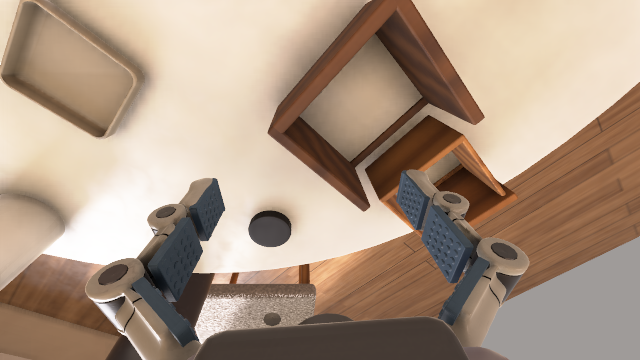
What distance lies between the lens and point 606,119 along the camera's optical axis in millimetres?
1101

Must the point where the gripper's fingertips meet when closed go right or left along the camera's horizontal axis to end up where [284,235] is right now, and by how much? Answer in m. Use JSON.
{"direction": "left", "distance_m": 0.046}

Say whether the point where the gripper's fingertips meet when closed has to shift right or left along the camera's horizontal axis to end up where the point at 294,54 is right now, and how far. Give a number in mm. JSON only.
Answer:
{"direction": "left", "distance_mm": 20}

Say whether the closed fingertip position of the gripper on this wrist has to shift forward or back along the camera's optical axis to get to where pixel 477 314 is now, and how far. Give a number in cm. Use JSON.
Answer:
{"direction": "back", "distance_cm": 7.2}

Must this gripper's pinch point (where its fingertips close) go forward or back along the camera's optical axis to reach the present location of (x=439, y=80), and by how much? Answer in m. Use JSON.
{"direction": "forward", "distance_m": 0.037}

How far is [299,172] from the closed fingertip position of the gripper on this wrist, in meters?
0.159

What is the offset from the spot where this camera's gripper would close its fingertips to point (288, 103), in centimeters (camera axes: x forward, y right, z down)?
(5.1, -2.1, -6.9)

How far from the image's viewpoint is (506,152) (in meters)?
0.301

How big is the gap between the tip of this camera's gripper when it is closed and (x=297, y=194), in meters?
0.177

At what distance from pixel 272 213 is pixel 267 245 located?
0.185 ft

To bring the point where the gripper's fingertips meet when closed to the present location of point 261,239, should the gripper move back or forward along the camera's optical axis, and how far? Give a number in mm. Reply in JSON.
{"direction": "forward", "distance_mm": 195}

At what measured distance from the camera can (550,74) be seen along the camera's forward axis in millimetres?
254

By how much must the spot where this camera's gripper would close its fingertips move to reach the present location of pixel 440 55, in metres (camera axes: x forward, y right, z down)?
(0.020, 0.089, -0.092)

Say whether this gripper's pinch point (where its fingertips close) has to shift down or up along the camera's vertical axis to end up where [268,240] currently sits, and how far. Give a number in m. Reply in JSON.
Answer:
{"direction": "down", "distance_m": 0.083}

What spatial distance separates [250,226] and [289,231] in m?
0.055

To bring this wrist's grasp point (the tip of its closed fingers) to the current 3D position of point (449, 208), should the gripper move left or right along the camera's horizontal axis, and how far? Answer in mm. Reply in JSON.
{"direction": "right", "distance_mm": 63}

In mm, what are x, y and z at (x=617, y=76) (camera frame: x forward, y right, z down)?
(260, 335, -116)

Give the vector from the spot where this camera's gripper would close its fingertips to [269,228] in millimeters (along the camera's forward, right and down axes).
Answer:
(185, -66, 63)

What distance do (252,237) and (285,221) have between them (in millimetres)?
56

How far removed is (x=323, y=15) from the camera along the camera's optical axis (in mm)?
214
